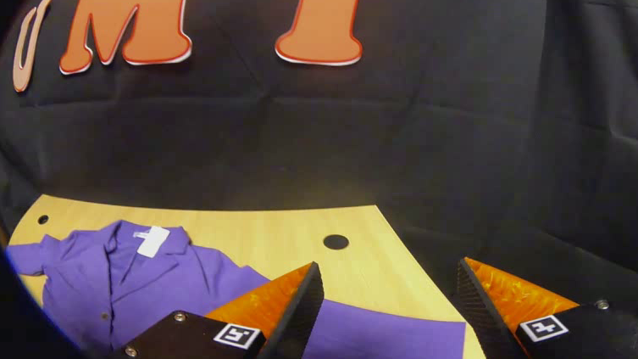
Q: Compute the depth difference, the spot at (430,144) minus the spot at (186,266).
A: Around 190 mm.
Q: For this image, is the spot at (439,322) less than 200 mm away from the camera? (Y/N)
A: N.
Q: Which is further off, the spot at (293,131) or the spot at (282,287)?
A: The spot at (293,131).
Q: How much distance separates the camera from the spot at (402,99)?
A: Around 550 mm.
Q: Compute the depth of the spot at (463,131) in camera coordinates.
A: Around 601 mm.
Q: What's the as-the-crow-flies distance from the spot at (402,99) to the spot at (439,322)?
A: Around 499 mm.
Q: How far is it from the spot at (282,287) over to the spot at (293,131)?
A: Around 467 mm.
